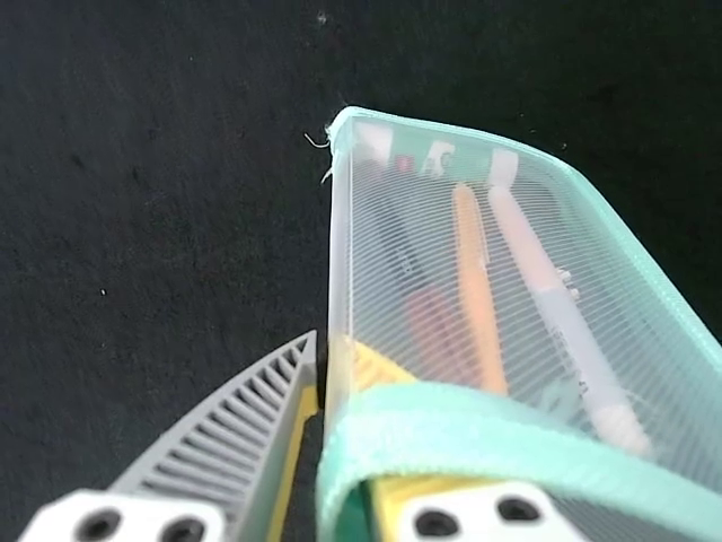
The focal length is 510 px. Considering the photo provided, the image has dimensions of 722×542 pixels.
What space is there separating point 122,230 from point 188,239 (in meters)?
0.04

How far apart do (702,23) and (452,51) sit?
13.1 centimetres

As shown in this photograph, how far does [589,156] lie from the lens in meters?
0.27

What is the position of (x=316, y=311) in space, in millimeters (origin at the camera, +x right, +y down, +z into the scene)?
(-17, 25, 271)

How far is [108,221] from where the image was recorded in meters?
0.27

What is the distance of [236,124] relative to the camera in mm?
272

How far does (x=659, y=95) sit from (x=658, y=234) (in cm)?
7.2

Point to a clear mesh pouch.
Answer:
(474, 294)

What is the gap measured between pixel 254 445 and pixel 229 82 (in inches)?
8.96

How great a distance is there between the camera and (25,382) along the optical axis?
0.28 metres

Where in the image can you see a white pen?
[553, 317]

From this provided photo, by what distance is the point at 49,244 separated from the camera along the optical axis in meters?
0.28

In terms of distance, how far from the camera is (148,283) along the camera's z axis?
0.27m

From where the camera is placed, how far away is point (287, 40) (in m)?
0.27

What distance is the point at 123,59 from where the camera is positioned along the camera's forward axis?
0.899 feet

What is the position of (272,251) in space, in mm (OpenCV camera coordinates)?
(-41, -7, 272)
